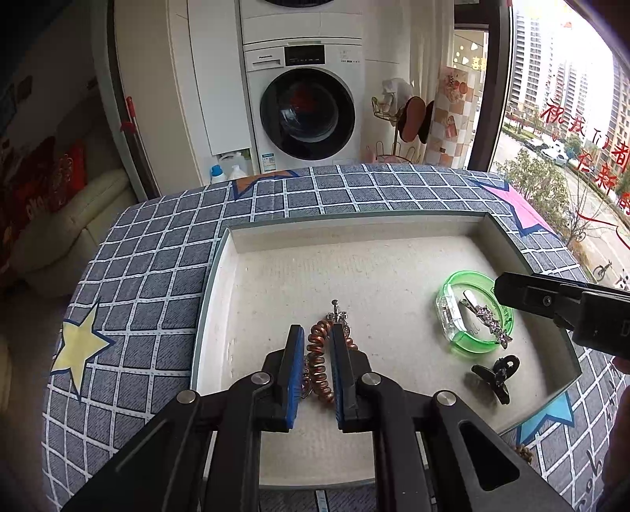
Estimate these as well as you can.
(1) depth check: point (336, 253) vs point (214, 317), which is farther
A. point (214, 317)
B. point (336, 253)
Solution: B.
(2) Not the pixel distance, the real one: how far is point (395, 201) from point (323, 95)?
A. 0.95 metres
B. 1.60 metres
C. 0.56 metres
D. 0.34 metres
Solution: A.
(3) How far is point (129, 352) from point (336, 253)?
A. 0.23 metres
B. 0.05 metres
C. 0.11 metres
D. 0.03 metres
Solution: A.
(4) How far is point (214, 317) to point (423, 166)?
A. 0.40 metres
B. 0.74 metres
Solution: A.
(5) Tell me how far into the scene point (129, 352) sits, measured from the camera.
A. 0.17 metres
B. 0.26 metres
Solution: A.
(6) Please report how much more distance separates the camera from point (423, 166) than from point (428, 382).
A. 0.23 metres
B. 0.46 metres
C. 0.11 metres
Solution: A.
